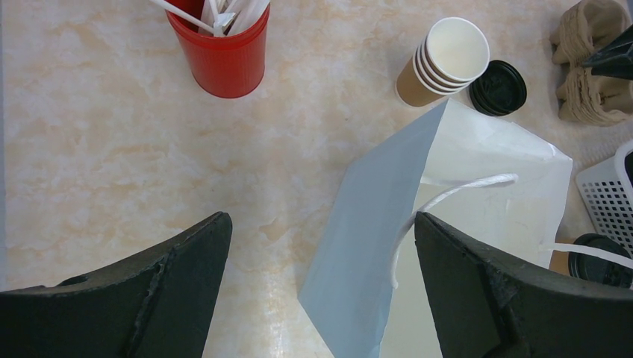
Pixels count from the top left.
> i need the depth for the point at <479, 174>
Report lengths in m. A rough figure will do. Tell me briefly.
Estimated at 0.27 m.
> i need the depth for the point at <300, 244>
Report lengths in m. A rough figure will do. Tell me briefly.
Estimated at 0.46 m.
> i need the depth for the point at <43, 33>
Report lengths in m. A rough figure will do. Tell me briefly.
Estimated at 0.43 m.
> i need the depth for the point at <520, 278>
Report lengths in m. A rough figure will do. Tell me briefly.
Estimated at 0.07 m.
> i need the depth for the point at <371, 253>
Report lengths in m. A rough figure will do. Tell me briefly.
Estimated at 0.25 m.
